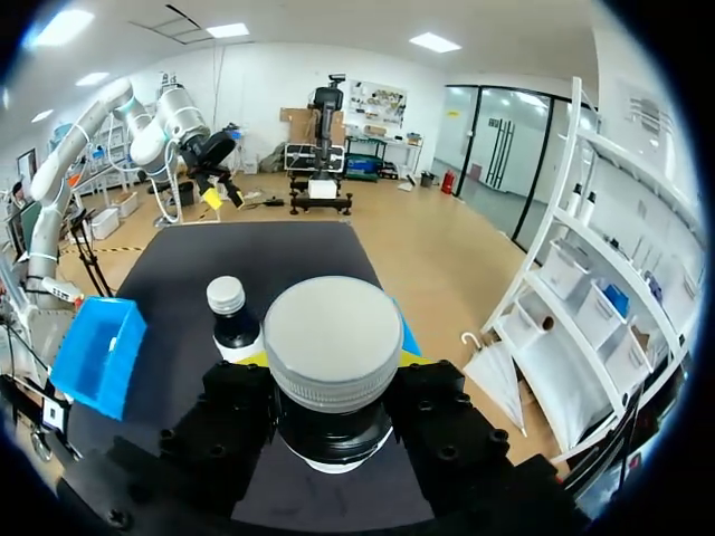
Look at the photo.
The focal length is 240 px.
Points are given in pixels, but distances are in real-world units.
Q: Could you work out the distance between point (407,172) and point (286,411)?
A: The direct distance between point (407,172) and point (286,411) works out to 15.9 feet.
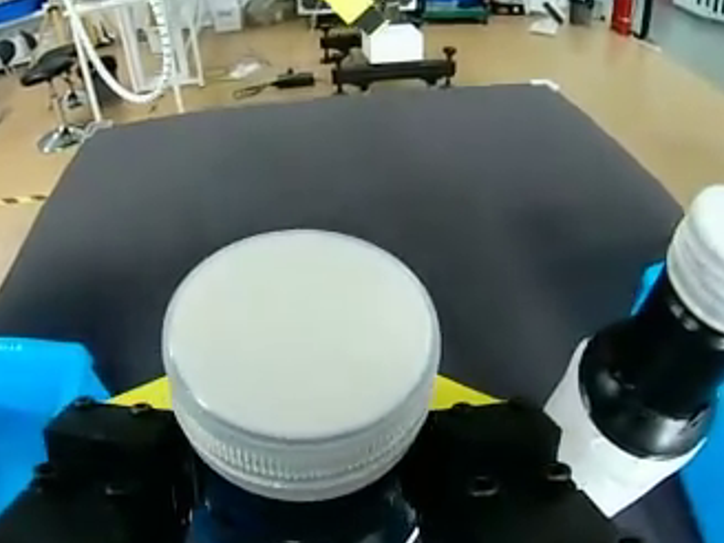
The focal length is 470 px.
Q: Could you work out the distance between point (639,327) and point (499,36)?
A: The direct distance between point (639,327) and point (499,36) works out to 12.0 feet.
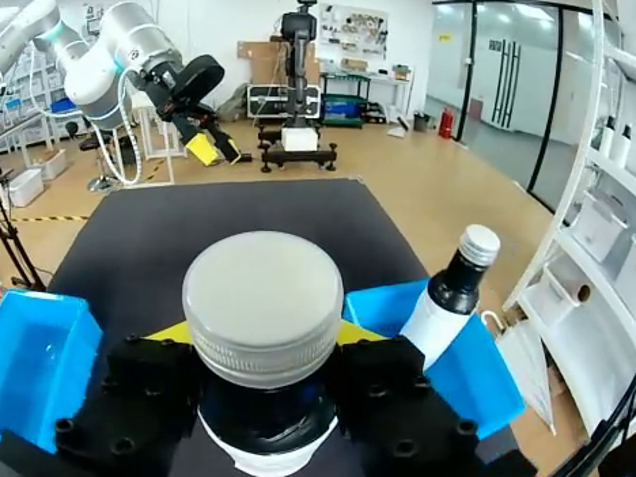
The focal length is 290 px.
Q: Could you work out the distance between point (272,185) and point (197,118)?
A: The direct distance between point (272,185) and point (197,118) works out to 1.0 feet.
